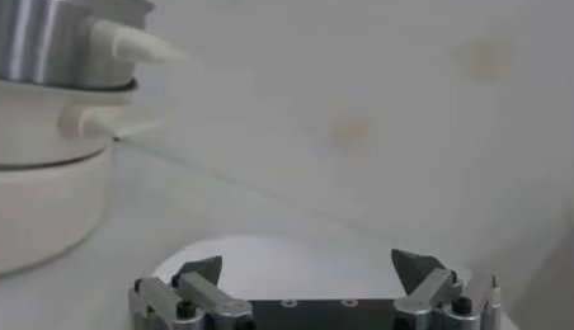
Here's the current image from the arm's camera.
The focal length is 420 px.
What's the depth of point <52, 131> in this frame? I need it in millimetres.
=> approx. 290 millimetres
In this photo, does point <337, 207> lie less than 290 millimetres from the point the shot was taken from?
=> no
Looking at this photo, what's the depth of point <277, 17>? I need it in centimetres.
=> approx. 63.7 centimetres
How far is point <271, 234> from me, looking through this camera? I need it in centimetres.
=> approx. 55.4 centimetres
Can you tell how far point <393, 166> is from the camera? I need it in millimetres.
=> approx. 673 millimetres
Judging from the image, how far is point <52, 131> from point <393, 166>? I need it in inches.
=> approx. 19.9 inches
